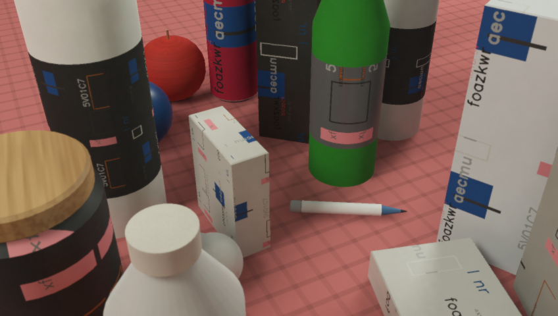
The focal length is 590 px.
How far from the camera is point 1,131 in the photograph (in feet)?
1.927

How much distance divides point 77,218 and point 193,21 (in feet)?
1.868

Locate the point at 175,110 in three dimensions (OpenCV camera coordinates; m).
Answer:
(-0.109, -0.050, 0.619)

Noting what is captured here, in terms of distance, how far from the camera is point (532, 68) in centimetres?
34.5

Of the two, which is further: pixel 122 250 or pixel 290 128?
pixel 290 128

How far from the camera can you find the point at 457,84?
0.662m

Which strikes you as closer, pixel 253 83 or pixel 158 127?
pixel 158 127

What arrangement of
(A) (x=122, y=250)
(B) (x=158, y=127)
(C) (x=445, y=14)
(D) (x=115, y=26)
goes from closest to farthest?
(D) (x=115, y=26), (A) (x=122, y=250), (B) (x=158, y=127), (C) (x=445, y=14)

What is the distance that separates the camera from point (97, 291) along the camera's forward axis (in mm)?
318

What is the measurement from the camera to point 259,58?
52.8 cm

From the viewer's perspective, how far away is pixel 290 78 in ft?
1.739

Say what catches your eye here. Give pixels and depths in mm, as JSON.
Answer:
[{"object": "pen", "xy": [342, 208], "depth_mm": 475}, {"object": "box", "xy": [231, 179], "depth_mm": 395}]

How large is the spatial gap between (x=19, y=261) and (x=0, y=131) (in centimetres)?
35.5

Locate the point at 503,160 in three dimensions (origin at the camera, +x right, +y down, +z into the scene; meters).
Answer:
(0.148, 0.002, 0.385)

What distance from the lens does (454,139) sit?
22.45 inches

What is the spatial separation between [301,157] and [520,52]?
24.4 cm

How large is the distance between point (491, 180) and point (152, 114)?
0.813 ft

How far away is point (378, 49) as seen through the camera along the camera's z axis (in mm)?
443
